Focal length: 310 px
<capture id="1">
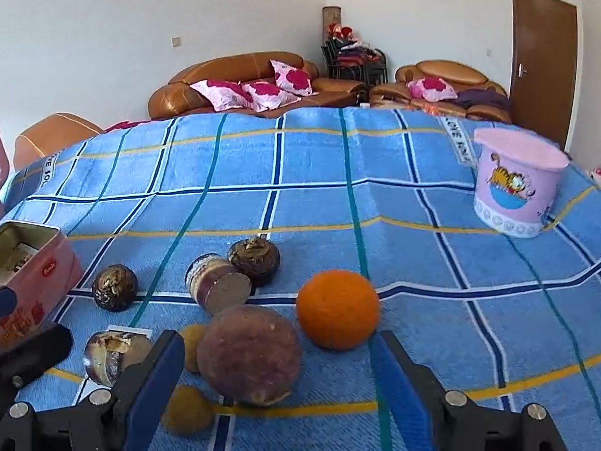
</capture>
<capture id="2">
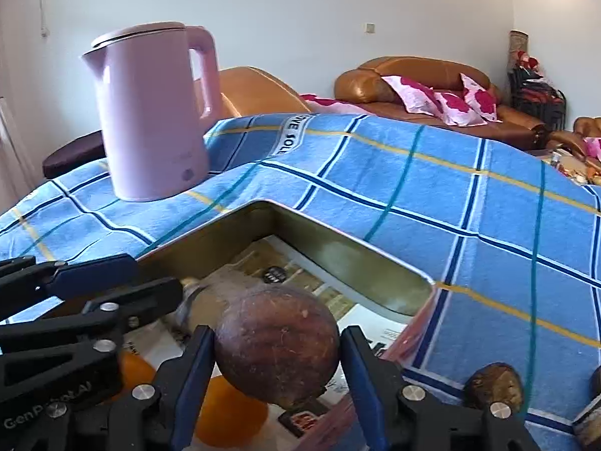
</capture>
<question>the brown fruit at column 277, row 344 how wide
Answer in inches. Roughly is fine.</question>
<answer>2</answer>
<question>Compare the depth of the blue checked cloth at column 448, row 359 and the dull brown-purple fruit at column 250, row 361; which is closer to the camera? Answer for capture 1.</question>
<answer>dull brown-purple fruit</answer>
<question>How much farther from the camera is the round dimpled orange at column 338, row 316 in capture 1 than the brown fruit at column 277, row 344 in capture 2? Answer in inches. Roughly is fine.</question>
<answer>2</answer>
